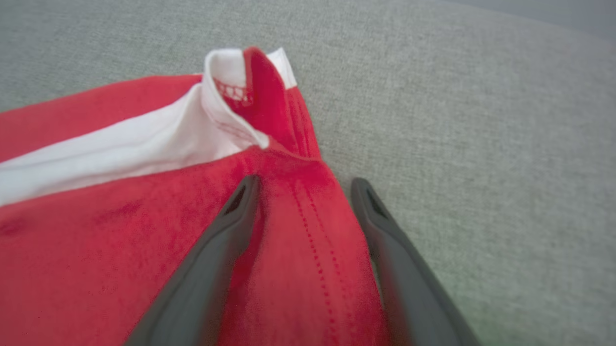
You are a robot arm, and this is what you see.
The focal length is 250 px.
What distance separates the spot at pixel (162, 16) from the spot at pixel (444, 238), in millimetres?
They're about 175 mm apart.

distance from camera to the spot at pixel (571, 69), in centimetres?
That's 11.4 cm.

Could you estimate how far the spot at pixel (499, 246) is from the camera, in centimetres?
I'd say 8.8 cm.

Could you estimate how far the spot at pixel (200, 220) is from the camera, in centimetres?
Somewhere near 8.8 cm.

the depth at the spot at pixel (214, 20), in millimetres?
It's 126 mm away.

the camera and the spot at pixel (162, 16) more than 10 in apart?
no

